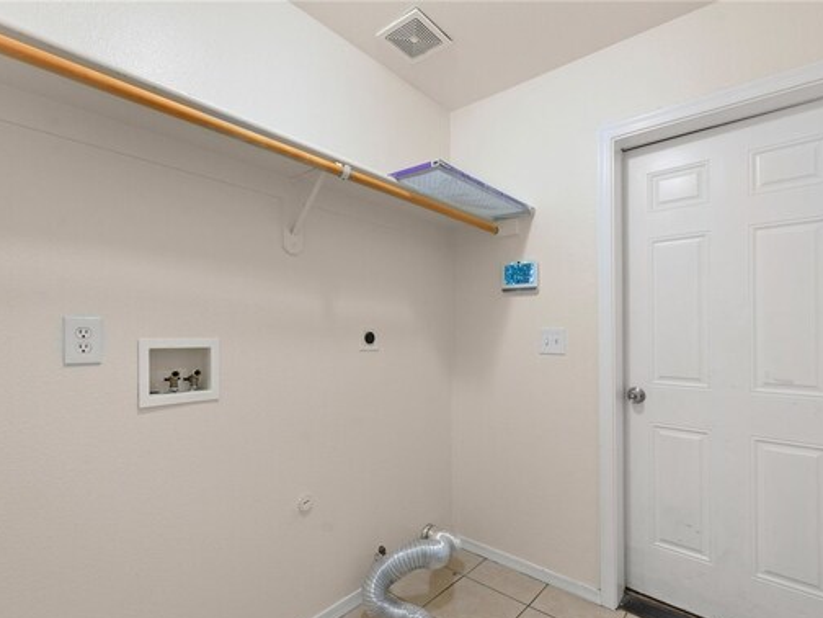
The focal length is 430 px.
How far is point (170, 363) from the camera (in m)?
1.351
